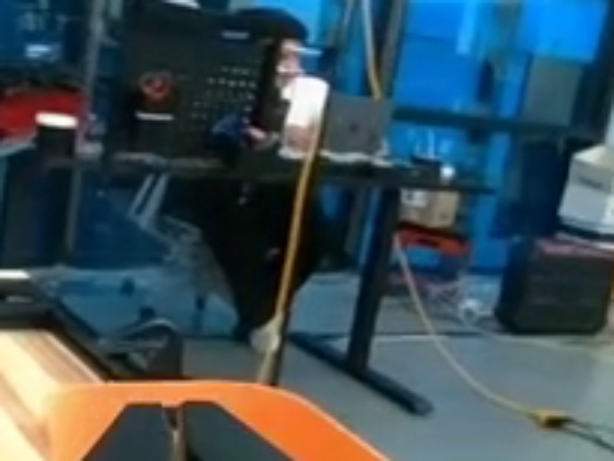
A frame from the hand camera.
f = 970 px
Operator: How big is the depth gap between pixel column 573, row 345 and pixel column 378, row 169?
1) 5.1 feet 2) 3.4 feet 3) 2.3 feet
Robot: 1
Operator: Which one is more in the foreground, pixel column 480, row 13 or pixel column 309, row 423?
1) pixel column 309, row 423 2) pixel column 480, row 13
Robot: 1
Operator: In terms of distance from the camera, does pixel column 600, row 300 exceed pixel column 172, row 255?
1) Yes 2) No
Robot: 1
